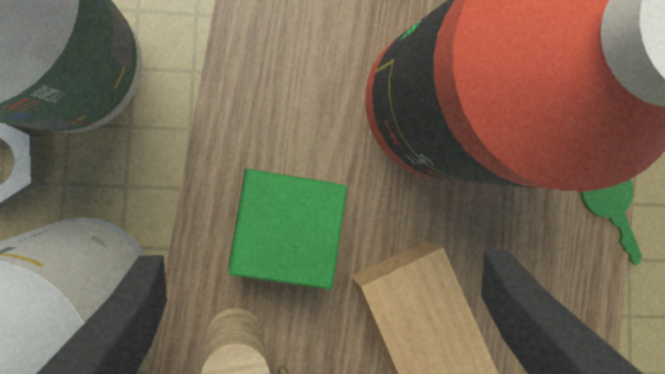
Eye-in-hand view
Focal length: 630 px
In the left-right direction, how far is the block seen at (429, 329) from the fingers?

4.7cm right

Which direction, left or right, aligns the end effector with the bottle seen at (3, 310)?

left

How much does the wrist need to advance for the fingertips to be even with the bottle seen at (550, 71)?

1.9cm

How far forward must the end effector still travel before its fingertips draw even with the block seen at (288, 229)?

8.7cm

Does the hand's line of travel pass the cylinder seen at (234, 360) at a distance of 5.1cm or less? (Y/N)

N

does the tool need to go right to center on the bottle seen at (550, 71)
(Y/N)

Y

Tell me if the tool tip is pointed at the block seen at (288, 229) with no more than 2cm of miss. (Y/N)

N

Which do the jaws come closer to, the point at (39, 63) or the point at (634, 181)?

the point at (39, 63)

